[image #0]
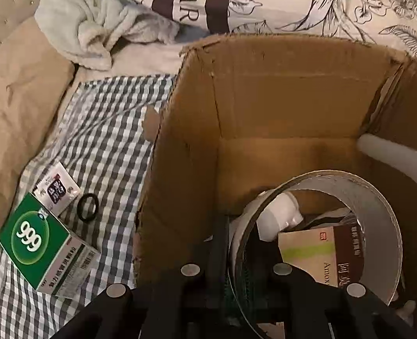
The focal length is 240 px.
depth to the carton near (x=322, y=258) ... 16.6 centimeters
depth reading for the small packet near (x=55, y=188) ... 29.9 centimeters
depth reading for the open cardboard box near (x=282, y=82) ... 21.8 centimeters
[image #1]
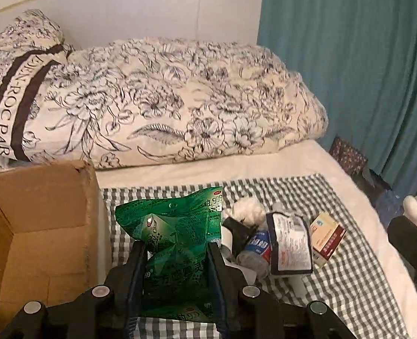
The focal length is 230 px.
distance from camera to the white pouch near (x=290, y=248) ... 33.6 centimeters
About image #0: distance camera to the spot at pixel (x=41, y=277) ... 17.5 centimeters
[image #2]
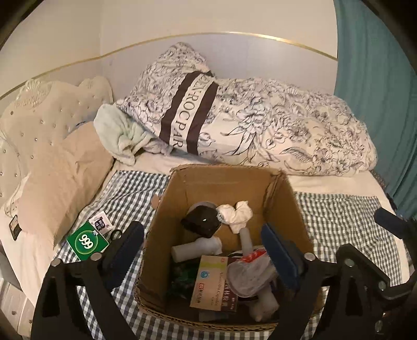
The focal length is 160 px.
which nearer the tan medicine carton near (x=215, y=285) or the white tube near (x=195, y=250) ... the tan medicine carton
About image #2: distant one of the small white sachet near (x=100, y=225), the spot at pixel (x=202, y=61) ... the spot at pixel (x=202, y=61)
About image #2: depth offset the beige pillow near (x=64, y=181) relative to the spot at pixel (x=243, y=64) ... -52.5 centimeters
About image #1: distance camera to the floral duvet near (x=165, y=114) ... 53.2 centimeters
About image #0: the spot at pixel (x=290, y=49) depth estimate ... 18.5 centimeters
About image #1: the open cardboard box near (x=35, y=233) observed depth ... 33.7 centimeters
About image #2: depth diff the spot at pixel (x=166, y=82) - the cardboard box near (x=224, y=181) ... 21.3 centimeters
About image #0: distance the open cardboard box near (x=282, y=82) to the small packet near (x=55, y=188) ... 32.7 centimeters
